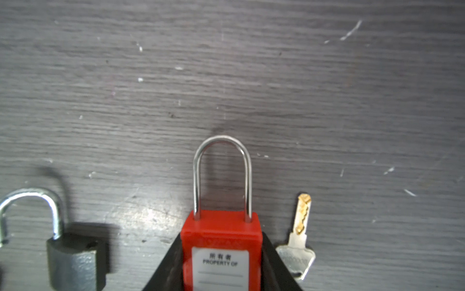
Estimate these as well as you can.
**Estimate the left/right move needed to align the gripper with the silver key. In mm, please. Use a full sentence.**
The sideways correction needed to align the end effector with the silver key is 47 mm to the right.

**From the camera, how far is the red padlock near (221, 238), in mm? Use a full sentence.**
The camera sees the red padlock near (221, 238) at a depth of 76 mm.

**The silver key — depth, in mm? Use a full sentence.**
The depth of the silver key is 99 mm.

**How far to the left or right of where the gripper is pointing is the red padlock near (221, 238), in mm? Use a full sentence.**
The left/right displacement of the red padlock near (221, 238) relative to the tool tip is 1 mm to the right.

**Are my finger tips less than 190 mm off from the black padlock near (76, 254)? (yes/no)**
yes

